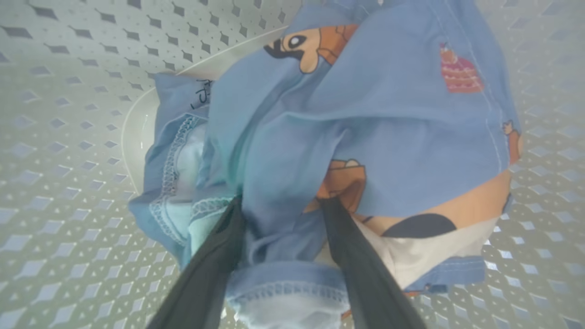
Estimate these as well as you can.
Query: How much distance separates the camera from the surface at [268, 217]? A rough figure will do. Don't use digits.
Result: Nine centimetres.
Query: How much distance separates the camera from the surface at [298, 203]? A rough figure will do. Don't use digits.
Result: Nine centimetres.
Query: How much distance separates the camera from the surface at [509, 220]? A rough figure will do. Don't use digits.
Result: Thirteen centimetres.
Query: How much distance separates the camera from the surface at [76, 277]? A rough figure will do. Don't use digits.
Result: Ten centimetres.
